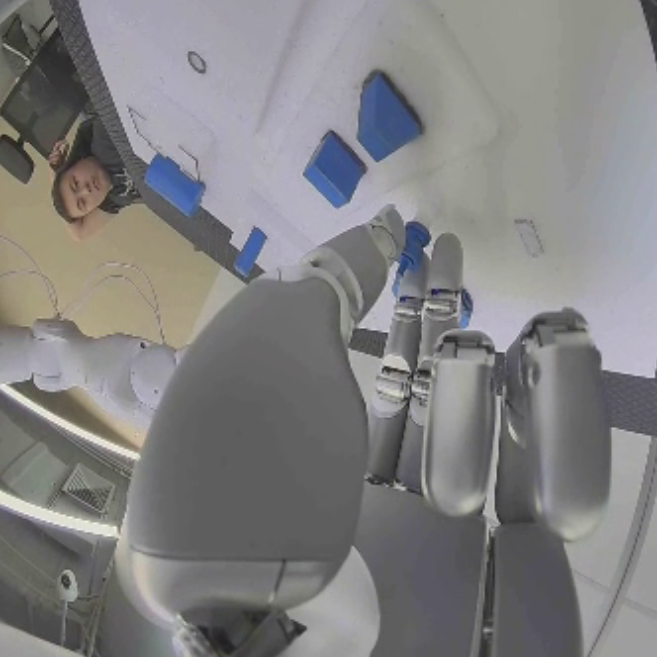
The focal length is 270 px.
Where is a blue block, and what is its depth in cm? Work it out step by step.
Pixel: (384, 123)
Edge pixels: (360, 93), (402, 146)
Size in the image = √((402 - 360)² + (146 - 93)²) = 68 px
Actual size ≈ 2.0 cm
Distance from the camera = focal length × actual size / size in the image = 270 × 2.0 / 68 = 7.9 cm
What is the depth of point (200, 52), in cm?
9.4
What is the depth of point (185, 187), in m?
0.231
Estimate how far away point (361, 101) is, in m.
0.080
